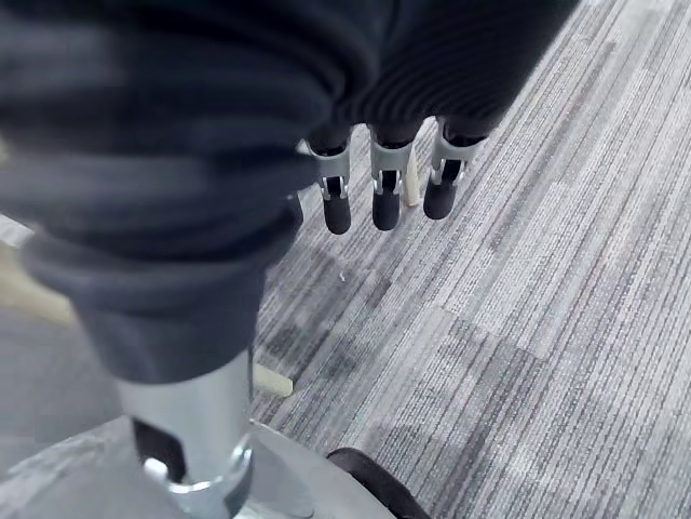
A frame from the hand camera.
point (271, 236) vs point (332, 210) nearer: Point (271, 236)
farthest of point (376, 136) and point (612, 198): Point (612, 198)
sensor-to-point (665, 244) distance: 42 cm
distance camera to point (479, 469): 38 cm
